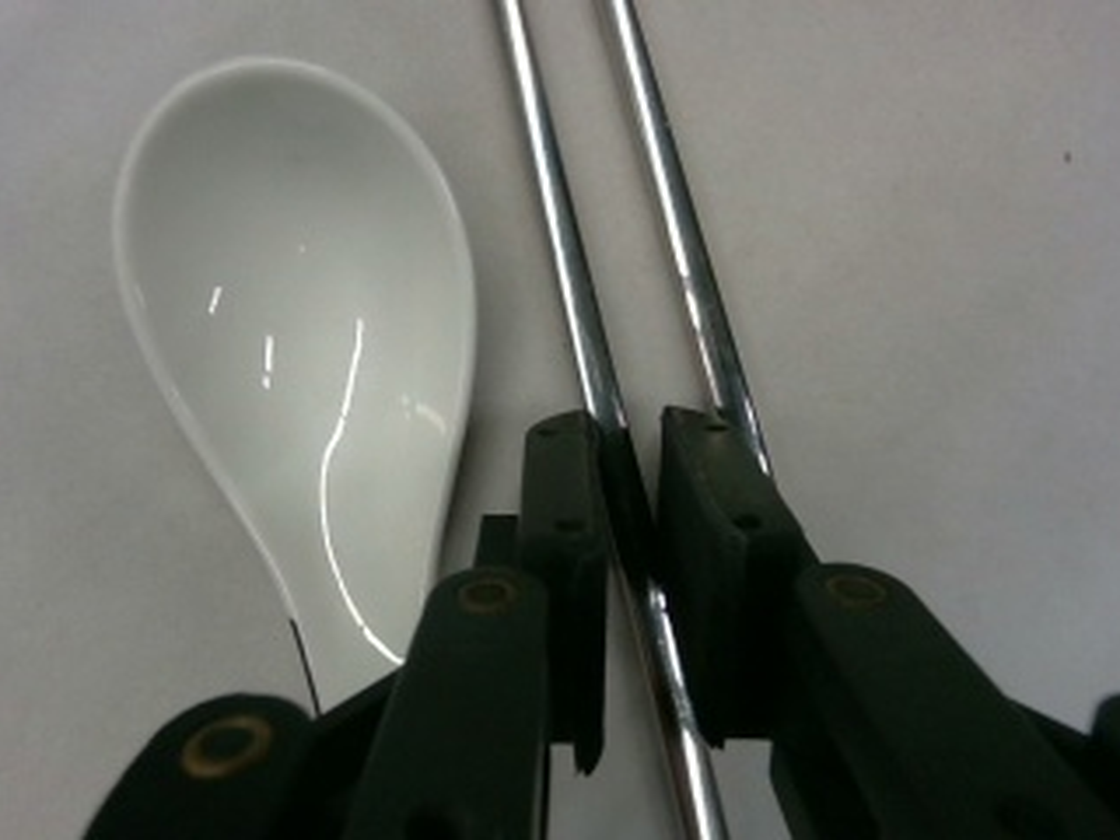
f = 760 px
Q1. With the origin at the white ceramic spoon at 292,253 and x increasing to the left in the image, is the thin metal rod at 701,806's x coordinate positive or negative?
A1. negative

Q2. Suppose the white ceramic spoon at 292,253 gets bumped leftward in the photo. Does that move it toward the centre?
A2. no

